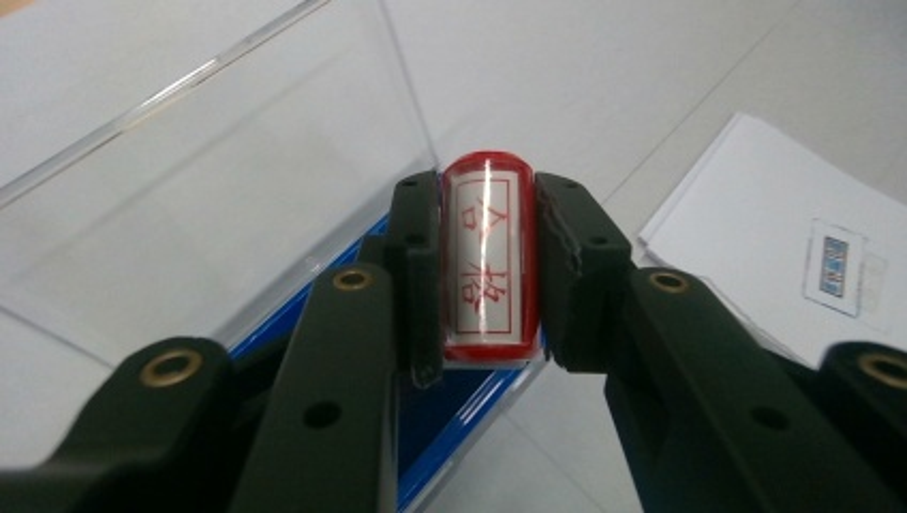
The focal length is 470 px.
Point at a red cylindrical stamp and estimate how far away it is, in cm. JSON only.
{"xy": [486, 180], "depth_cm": 10.6}
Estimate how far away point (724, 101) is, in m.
0.248
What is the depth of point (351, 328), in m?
0.068
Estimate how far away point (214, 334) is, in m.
0.185
